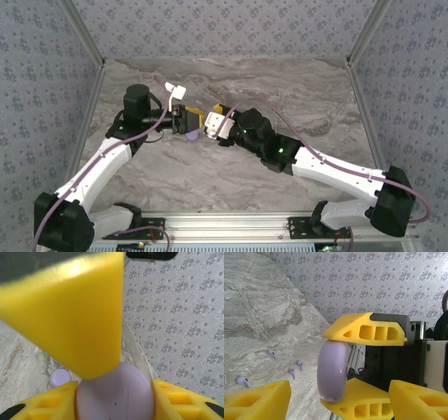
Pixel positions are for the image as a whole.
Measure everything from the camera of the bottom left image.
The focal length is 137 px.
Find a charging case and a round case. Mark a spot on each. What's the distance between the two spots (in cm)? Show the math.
Charging case: pixel (115, 392), depth ≈ 7.2 cm
Round case: pixel (59, 377), depth ≈ 33.2 cm
Gap across the image ≈ 14.9 cm
Depth gap = 33.2 − 7.2 = 26.0 cm
Straight-line distance = √(gap across the image² + depth gap²) = √(14.9² + 26.0²) = 30.0 cm
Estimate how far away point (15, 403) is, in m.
0.269
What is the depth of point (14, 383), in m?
0.286
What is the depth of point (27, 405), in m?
0.063
